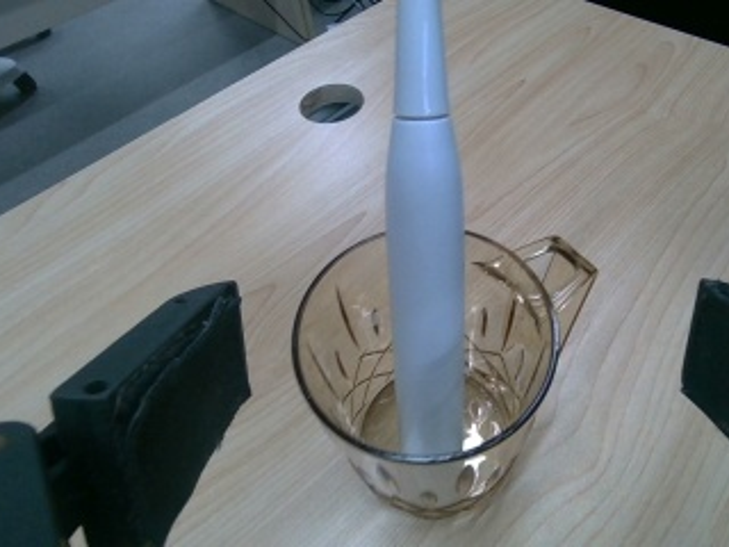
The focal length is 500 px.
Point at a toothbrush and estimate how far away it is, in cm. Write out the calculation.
Location: (424, 188)
Endpoints: (388, 227), (463, 227)
Size in pixels = 463 - 388 = 75 px
True size: about 2.2 cm
Distance from the camera = focal length * true size / size in pixels = 500 * 2.2 / 75 = 14.7 cm
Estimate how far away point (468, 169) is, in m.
0.324
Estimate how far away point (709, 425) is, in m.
0.219
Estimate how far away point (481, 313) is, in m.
0.191
